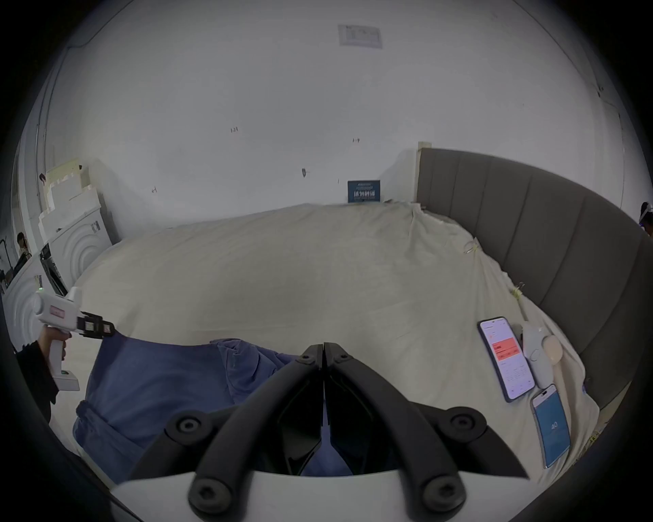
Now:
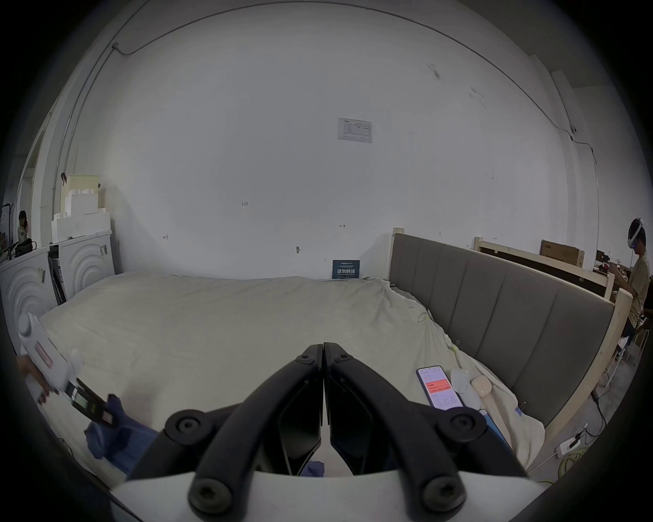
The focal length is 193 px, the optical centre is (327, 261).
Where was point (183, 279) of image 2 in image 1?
[176, 230]
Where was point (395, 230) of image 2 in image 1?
[420, 145]
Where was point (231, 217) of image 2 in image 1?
[220, 148]
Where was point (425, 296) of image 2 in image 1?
[470, 221]
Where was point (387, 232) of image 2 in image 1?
[411, 148]
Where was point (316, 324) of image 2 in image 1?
[332, 257]
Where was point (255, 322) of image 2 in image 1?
[251, 264]
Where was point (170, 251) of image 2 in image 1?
[161, 204]
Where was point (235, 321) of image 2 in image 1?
[227, 266]
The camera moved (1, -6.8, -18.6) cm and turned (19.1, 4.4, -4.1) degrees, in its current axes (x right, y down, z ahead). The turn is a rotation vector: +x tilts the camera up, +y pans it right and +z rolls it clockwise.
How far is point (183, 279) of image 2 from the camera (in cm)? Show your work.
Match in image 1: (176, 230)
Lens distortion: too large to triangulate
Estimated depth ~ 99.8 cm
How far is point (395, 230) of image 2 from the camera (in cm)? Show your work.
Match in image 1: (420, 145)
Lens distortion: too large to triangulate
Estimated depth ~ 115.0 cm
